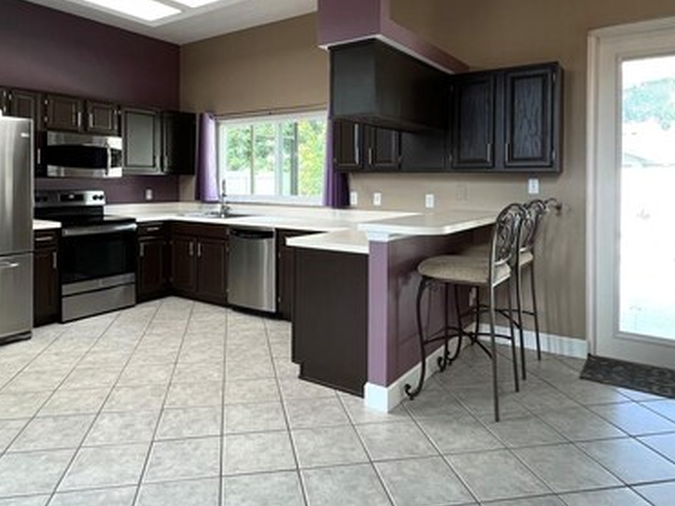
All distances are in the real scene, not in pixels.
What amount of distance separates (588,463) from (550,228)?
6.01 ft

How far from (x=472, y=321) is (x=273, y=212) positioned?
240 cm

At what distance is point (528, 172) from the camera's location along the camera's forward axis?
363 centimetres

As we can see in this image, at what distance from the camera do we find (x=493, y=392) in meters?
2.83

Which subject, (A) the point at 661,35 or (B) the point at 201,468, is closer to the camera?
(B) the point at 201,468

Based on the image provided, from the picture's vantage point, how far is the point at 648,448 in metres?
2.51

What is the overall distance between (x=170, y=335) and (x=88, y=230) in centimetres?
131

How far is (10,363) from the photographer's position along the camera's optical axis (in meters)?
3.31

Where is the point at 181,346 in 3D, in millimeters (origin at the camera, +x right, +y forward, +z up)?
(-1214, 3700, -689)

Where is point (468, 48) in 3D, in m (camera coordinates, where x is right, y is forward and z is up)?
(1.09, 3.85, 1.74)

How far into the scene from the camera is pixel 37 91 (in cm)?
409

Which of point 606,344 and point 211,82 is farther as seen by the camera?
point 211,82

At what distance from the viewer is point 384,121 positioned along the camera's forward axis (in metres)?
2.99

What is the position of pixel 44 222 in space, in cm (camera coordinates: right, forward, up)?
(-258, 400, 28)

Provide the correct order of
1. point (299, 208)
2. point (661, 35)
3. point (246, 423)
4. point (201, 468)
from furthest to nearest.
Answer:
point (299, 208)
point (661, 35)
point (246, 423)
point (201, 468)

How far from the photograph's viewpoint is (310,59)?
4684 millimetres

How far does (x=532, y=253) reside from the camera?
3547 millimetres

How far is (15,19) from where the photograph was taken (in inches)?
161

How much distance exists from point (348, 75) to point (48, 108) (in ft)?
10.5

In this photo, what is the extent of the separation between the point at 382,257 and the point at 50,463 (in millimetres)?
1842

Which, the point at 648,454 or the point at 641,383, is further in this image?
the point at 641,383

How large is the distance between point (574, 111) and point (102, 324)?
4.22 meters

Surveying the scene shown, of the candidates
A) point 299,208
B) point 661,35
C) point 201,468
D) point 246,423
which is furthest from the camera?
point 299,208
